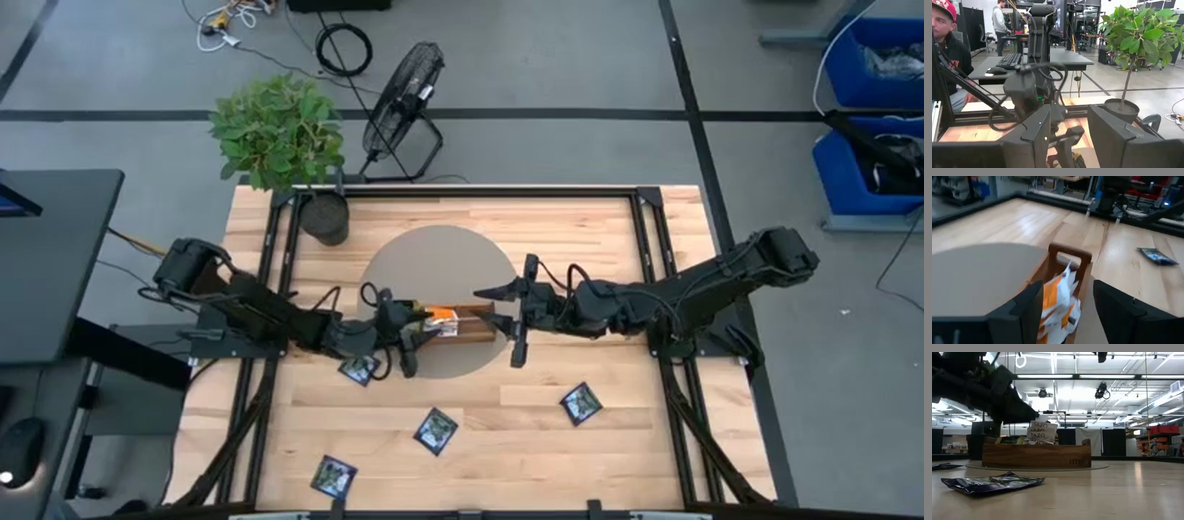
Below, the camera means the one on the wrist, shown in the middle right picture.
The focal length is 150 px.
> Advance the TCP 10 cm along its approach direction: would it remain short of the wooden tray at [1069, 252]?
yes
